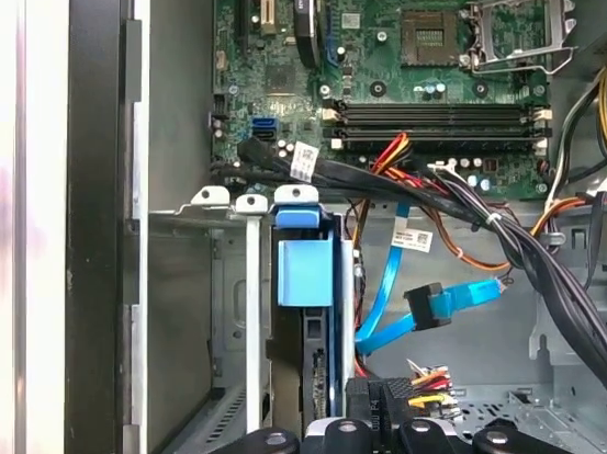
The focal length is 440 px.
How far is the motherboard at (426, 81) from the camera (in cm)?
32.2
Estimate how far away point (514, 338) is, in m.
0.329
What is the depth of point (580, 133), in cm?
32.4
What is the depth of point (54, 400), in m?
0.329
